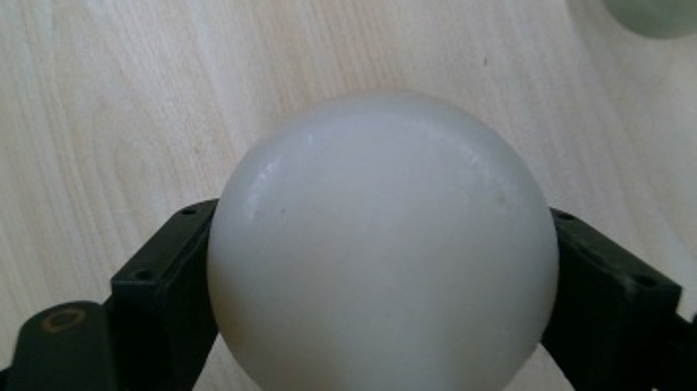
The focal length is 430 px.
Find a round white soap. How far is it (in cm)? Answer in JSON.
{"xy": [383, 258], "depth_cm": 6.9}
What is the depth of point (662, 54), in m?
0.128
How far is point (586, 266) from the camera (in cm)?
7.2
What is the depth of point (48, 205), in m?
0.142
